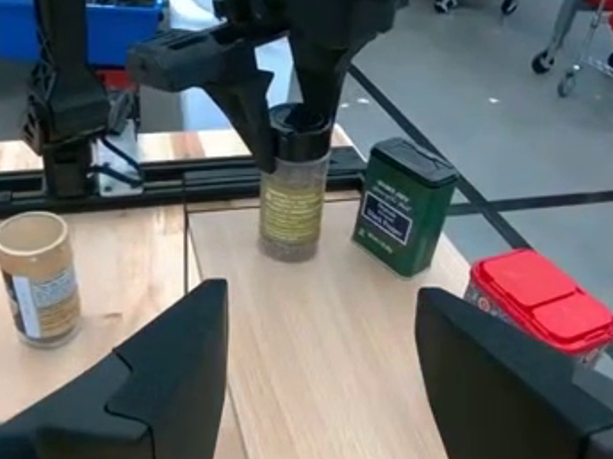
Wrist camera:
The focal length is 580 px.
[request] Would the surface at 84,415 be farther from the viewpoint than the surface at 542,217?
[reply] Nope.
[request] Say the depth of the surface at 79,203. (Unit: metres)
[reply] 0.665 meters.
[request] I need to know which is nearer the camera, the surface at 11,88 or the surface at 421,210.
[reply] The surface at 421,210.
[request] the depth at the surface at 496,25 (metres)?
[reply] 3.977 meters.
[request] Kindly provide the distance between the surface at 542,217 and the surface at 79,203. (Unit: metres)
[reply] 1.868 meters.
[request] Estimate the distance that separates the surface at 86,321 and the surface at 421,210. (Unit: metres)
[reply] 0.337 meters.
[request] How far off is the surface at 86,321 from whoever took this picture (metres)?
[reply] 0.537 meters.
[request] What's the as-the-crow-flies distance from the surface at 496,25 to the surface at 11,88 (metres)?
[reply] 3.116 meters.
